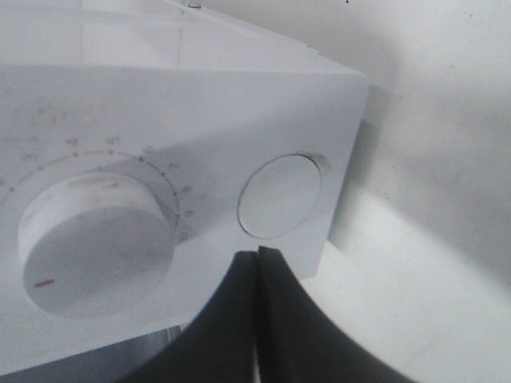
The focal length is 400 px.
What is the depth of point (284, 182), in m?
0.144
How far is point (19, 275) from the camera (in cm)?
11.3
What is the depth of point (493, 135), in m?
0.123
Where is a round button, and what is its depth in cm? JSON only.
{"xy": [279, 196], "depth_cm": 14.6}
